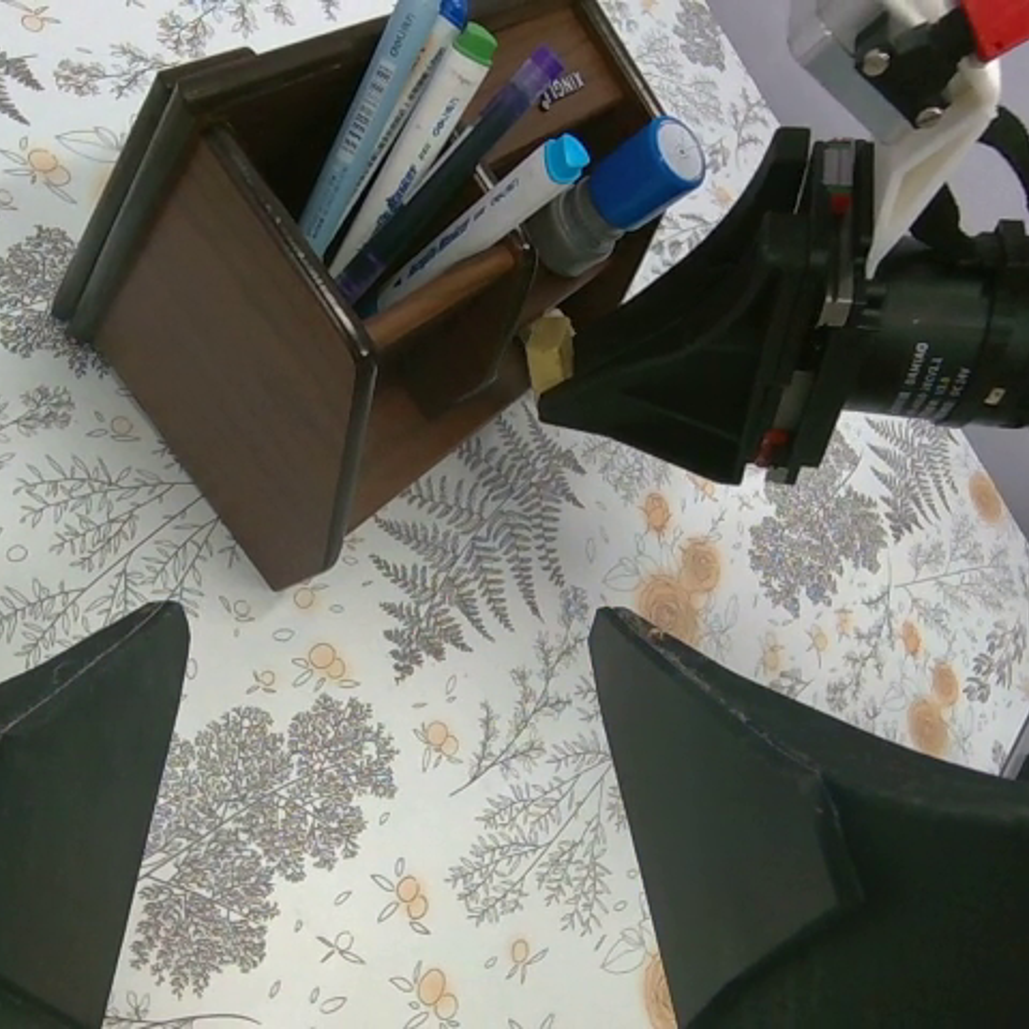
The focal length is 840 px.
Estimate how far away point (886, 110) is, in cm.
20.4
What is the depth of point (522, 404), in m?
0.422
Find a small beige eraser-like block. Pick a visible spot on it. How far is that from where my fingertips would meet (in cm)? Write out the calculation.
Where the fingertips would meet: pixel (386, 624), depth ≈ 14.9 cm
Small beige eraser-like block: pixel (552, 333), depth ≈ 33.4 cm
Forward = object depth - fingertip depth = 33.4 - 14.9 = 18.5 cm
Right of the fingertips ≈ 6.4 cm
Down from the fingertips ≈ -9.3 cm
Total distance = √(forward² + right² + down²) = √(18.5² + 6.4² + (-9.3)²) = 21.7 cm
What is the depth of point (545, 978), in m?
0.343
